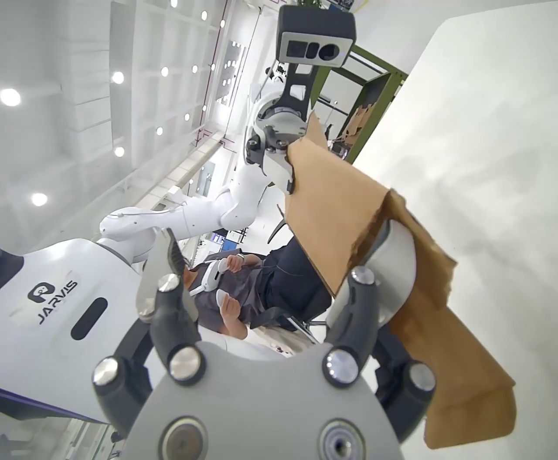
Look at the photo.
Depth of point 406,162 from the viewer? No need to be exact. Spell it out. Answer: Thirty-nine centimetres.
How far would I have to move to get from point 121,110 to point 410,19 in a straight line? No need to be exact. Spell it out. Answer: Five hundred thirty centimetres.
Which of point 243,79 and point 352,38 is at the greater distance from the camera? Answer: Point 243,79.
